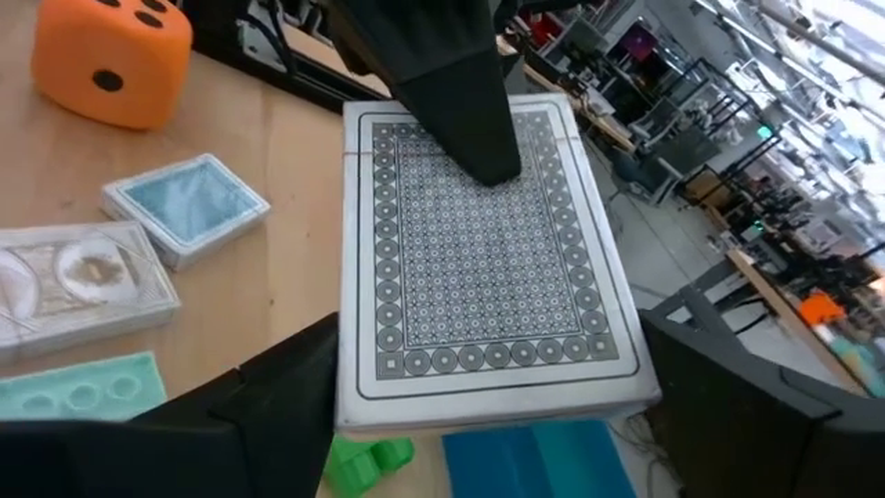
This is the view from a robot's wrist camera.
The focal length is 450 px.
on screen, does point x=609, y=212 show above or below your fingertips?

Point x=609, y=212 appears above the fingertips in the photo.

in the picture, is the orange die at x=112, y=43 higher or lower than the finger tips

In the picture, the orange die at x=112, y=43 appears higher than the finger tips.

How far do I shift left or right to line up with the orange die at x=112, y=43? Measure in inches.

It's 9.0 inches to the left.

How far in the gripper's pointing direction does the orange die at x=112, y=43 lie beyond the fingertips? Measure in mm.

About 221 millimetres.

